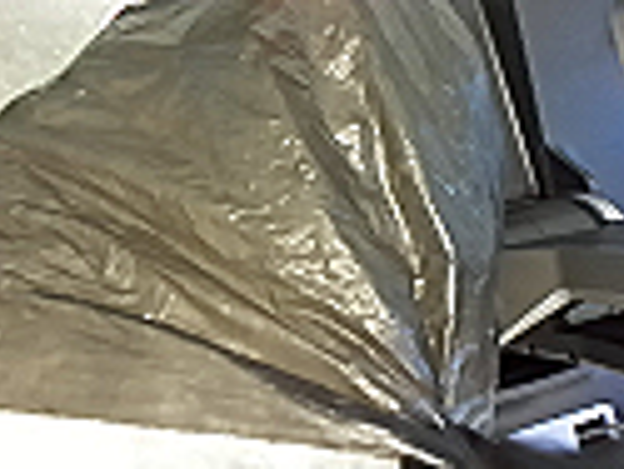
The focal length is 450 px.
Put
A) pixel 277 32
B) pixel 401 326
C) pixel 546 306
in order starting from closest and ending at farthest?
1. pixel 401 326
2. pixel 277 32
3. pixel 546 306

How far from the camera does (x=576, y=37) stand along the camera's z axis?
0.440m

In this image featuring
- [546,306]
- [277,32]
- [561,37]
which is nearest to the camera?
[277,32]

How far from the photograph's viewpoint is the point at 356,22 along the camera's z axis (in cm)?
14.9

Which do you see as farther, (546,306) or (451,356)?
(546,306)

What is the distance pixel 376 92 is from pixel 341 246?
5.3 centimetres

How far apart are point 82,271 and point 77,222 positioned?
0.058 ft

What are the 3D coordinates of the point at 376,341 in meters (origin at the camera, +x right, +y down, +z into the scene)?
(0.019, 0.031, 0.128)

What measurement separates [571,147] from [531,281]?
242 millimetres

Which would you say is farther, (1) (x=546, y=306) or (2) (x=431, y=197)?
(1) (x=546, y=306)

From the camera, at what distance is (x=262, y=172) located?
146 mm

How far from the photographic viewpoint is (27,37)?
64.3 cm

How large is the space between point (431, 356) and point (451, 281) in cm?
2.5

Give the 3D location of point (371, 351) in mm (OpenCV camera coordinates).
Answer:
(17, 33, 127)

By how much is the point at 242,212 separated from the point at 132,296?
0.045 metres

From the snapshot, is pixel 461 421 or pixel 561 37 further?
pixel 561 37

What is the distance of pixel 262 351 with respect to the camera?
0.138 m

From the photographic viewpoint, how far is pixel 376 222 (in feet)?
0.474

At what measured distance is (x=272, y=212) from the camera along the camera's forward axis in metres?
0.142

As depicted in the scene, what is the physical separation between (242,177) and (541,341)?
0.216 m

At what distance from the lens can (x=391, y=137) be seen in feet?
0.482

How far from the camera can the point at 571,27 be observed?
43.8cm

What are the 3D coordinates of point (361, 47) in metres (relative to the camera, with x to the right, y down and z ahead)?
(0.017, -0.062, 0.148)
